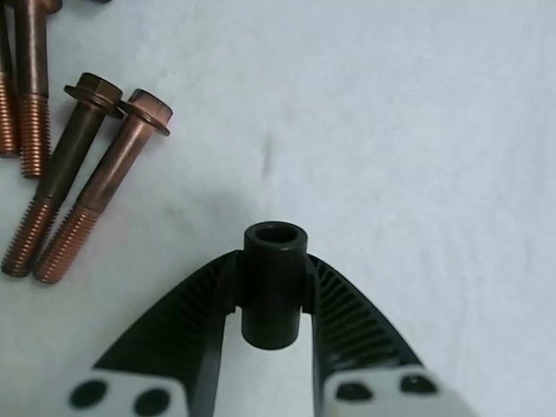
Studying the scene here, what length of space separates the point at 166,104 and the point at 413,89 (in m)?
0.099

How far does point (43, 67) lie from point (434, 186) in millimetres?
154

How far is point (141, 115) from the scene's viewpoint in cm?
13.5

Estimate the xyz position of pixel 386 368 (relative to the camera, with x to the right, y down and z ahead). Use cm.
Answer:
(2.1, 3.3, 8.2)

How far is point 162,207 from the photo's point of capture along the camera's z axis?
0.487 ft

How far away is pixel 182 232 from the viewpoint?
148mm

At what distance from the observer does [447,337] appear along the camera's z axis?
155 millimetres

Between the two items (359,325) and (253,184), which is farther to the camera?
(253,184)

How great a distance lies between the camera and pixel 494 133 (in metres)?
0.165

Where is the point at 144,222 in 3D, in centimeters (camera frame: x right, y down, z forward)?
(-5.3, 0.5, 14.7)

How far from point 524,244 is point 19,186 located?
0.197 meters

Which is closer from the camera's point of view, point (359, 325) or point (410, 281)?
point (359, 325)

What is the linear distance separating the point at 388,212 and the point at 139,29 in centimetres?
12.2

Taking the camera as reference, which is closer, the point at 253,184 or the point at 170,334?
the point at 170,334

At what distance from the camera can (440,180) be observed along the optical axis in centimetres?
16.0

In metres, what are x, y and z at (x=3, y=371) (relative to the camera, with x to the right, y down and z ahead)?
(-0.100, 0.058, 0.138)

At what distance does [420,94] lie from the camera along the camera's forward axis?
163 mm

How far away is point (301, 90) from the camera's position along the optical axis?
15.8 cm

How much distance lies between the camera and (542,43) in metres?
0.172

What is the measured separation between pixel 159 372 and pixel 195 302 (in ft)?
0.087

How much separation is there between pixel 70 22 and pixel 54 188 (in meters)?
0.067
